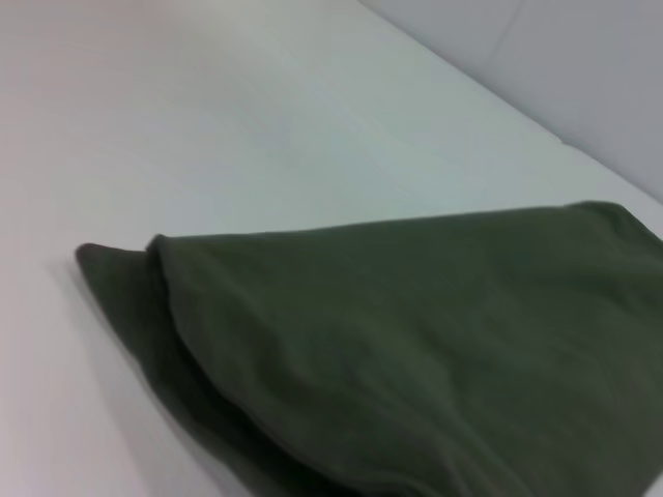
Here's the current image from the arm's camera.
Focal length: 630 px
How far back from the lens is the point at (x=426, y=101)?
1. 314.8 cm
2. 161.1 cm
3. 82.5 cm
3.
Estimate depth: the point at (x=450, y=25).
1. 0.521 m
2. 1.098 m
2.
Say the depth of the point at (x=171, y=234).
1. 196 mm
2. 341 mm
2.
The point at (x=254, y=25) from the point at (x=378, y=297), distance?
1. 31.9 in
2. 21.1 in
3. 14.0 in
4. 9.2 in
2.
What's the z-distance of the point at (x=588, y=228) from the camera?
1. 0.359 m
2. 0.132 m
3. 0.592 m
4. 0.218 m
3.
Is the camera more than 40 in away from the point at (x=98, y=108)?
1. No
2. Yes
1.
